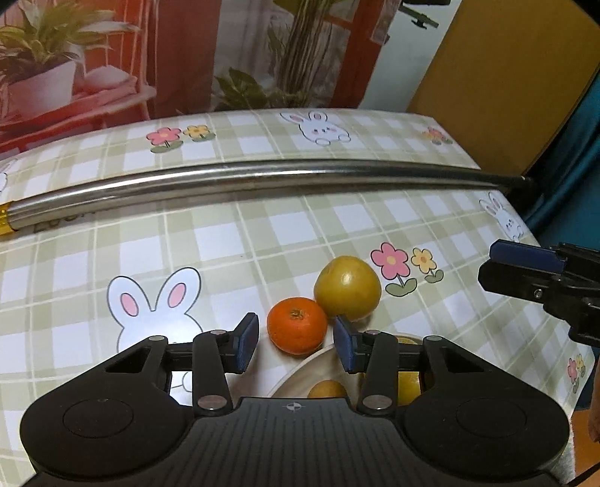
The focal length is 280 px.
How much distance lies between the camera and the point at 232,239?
22.3cm

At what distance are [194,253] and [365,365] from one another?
0.156 metres

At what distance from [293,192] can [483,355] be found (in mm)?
249

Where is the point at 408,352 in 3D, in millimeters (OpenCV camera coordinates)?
(42, 37, 93)

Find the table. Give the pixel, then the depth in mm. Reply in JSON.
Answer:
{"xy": [233, 239], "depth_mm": 223}

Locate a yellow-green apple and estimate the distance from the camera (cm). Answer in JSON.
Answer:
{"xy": [346, 286], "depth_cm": 17.7}

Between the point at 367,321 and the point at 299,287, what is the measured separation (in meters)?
0.060

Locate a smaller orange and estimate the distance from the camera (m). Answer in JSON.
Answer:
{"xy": [296, 325], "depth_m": 0.168}

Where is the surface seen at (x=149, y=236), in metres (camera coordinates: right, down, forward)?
(-0.117, -0.013, 0.206)

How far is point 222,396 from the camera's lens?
0.064m

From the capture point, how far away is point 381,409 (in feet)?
0.189

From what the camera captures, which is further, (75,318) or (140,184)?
(140,184)

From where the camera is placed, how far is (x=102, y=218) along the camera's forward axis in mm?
202

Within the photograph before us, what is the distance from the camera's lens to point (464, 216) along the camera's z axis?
0.321 m

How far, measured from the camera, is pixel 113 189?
196 mm

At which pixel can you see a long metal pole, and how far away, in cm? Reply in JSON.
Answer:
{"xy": [262, 180], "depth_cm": 24.2}

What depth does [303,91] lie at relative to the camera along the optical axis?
550 millimetres

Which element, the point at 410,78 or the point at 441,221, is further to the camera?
the point at 410,78

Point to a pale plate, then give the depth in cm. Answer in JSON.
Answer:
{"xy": [300, 378], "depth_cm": 15.4}

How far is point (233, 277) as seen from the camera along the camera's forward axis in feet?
0.673

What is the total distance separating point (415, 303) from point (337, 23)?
550 mm
